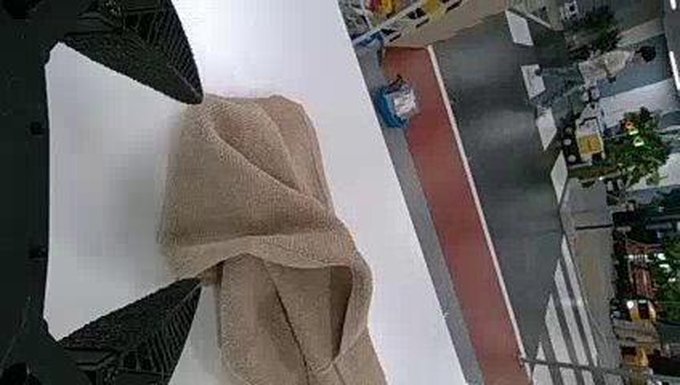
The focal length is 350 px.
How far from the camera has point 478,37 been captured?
4.059 m

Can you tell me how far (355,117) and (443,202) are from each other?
7.086ft

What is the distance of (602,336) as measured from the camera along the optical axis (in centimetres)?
603.7

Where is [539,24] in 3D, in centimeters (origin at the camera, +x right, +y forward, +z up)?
(470.8, 811.8, 392.6)

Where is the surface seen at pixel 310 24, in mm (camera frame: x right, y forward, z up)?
(-35, 402, 193)

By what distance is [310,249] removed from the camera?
22.2cm

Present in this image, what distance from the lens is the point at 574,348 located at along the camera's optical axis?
4.648 meters

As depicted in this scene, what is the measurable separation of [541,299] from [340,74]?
14.321 ft

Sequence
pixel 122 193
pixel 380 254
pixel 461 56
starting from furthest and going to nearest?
1. pixel 461 56
2. pixel 380 254
3. pixel 122 193

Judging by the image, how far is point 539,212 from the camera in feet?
15.241

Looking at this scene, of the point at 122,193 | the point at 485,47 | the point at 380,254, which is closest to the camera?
the point at 122,193

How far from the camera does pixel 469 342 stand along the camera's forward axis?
93.38 inches

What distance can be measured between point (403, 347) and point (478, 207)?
279.0cm

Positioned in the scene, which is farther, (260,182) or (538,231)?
(538,231)

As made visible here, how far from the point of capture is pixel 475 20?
7.645 ft

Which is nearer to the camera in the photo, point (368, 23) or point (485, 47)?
point (368, 23)

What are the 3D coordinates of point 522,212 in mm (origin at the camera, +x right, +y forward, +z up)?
(2096, 3984, -249)

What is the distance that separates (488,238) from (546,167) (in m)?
3.311

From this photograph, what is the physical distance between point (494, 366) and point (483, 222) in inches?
44.64

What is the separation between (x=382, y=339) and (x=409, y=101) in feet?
5.958

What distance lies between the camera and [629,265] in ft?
27.771

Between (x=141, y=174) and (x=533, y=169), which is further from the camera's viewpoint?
(x=533, y=169)

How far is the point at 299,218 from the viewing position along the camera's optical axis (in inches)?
9.65
